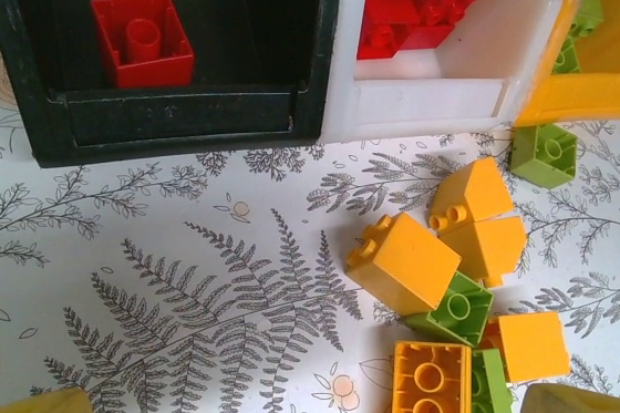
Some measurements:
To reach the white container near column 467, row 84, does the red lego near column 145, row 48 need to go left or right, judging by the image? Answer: Right.
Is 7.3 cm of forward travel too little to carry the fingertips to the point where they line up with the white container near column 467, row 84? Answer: Yes.
